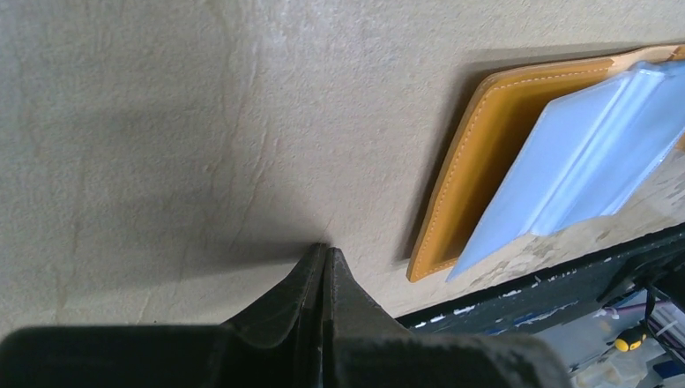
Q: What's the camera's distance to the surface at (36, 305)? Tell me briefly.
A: Somewhere near 11.2 centimeters.
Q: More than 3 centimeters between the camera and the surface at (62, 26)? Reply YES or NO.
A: YES
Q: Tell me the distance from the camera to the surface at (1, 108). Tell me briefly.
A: About 7.4 centimeters.
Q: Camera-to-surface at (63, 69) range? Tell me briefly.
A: Close to 7.3 centimeters.
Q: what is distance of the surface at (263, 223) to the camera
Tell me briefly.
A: About 12.6 centimeters.
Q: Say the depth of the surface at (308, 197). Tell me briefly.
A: It's 12.6 centimeters away.
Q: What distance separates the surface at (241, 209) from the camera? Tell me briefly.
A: About 11.8 centimeters from the camera.
